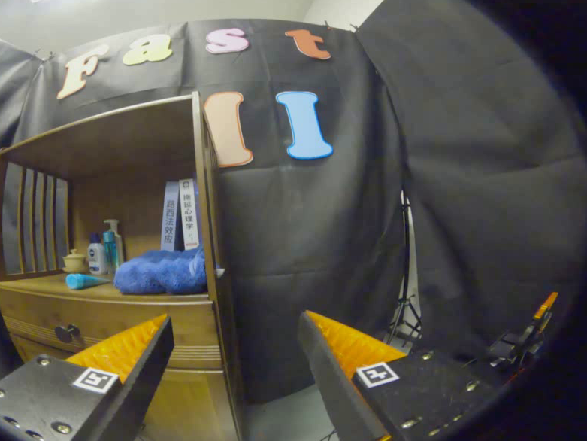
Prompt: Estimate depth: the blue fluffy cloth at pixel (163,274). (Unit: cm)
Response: ~31.7 centimeters

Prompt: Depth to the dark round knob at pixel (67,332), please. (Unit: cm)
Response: ~23.0 centimeters

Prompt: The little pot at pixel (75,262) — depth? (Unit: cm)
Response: ~50.0 centimeters

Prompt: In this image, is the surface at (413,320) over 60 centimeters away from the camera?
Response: yes

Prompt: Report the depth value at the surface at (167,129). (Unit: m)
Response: ~0.466 meters

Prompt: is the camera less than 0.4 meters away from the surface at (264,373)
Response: no

